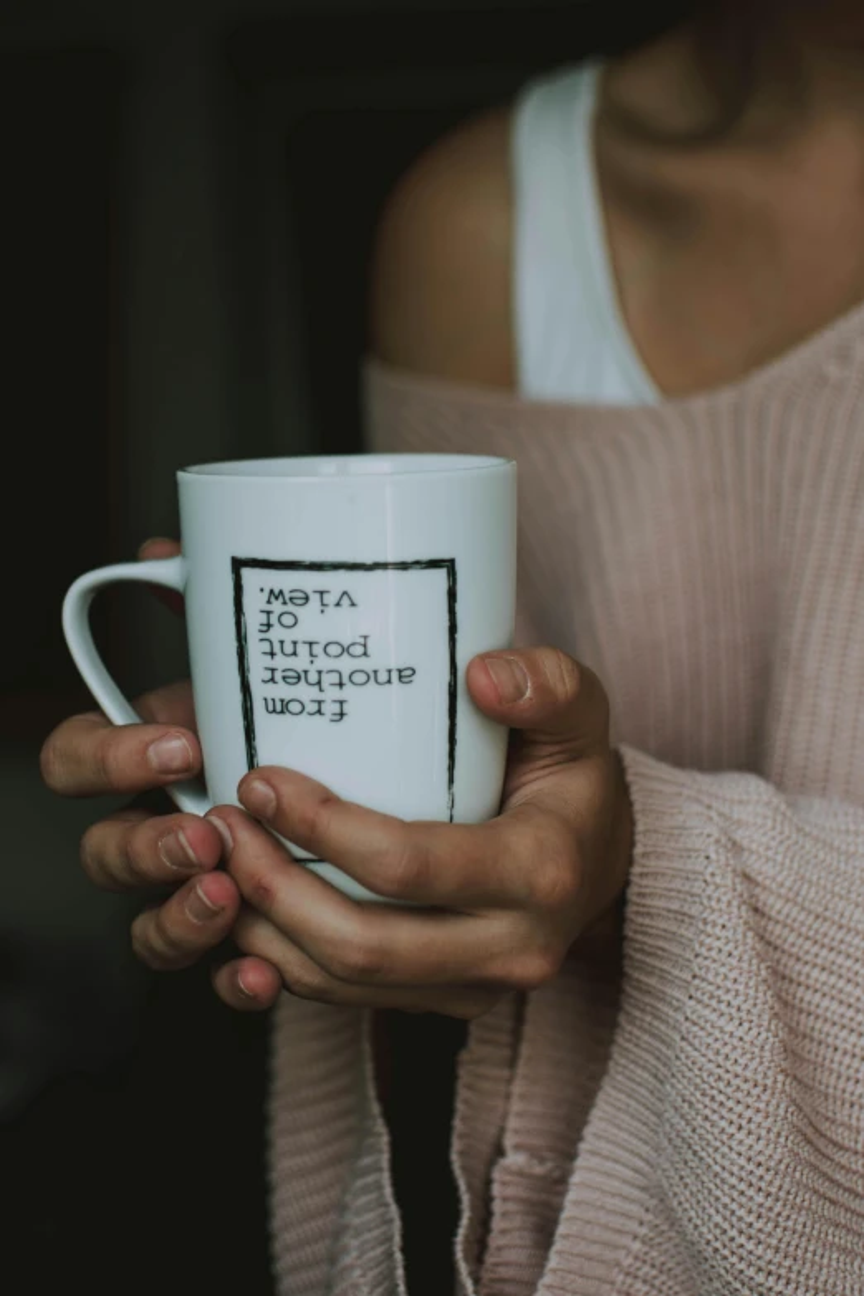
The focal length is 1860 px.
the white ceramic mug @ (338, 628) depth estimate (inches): 18.8
